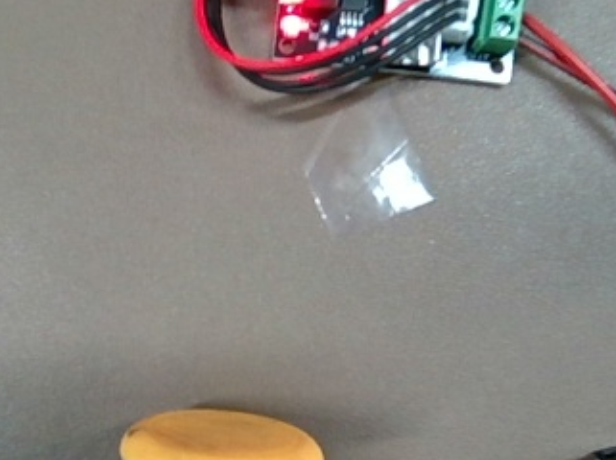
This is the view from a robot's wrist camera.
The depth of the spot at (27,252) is 16 cm.
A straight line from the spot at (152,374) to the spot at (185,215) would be 3 cm long.
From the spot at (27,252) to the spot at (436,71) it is 9 cm.
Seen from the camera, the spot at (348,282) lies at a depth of 16 cm.
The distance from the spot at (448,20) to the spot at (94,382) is 10 cm.
